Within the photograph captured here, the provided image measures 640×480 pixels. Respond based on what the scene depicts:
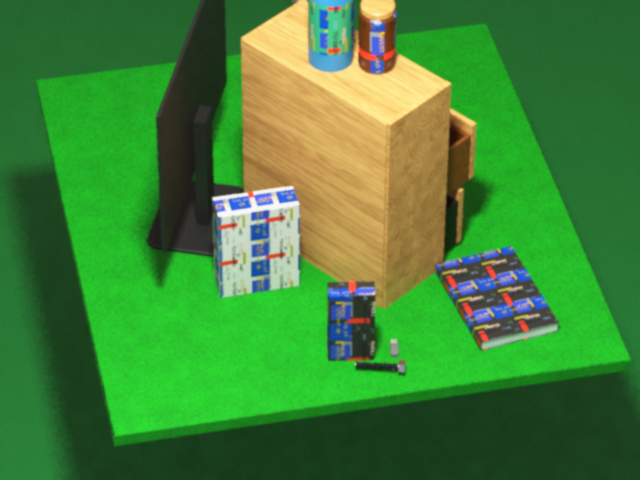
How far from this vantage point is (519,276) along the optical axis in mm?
5502

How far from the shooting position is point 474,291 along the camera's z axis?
546.8 centimetres

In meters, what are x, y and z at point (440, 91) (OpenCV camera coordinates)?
(0.230, -0.283, 5.232)

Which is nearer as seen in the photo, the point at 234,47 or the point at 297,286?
the point at 297,286

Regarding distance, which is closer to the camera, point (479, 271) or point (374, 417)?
point (479, 271)

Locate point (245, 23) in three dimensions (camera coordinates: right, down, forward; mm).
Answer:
(-196, -569, 7214)

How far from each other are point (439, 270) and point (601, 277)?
1.05m

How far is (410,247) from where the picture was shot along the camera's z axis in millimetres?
5424

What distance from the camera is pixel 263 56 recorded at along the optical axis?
532.5 centimetres

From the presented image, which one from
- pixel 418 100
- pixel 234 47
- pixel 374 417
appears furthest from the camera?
pixel 234 47

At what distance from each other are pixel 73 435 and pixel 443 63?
1.16m

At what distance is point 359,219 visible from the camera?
5367 millimetres

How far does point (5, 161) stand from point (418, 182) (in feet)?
5.74

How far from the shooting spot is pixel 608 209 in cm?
665.7

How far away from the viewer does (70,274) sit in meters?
6.47

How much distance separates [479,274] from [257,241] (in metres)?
0.46

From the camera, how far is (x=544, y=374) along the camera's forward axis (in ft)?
17.50
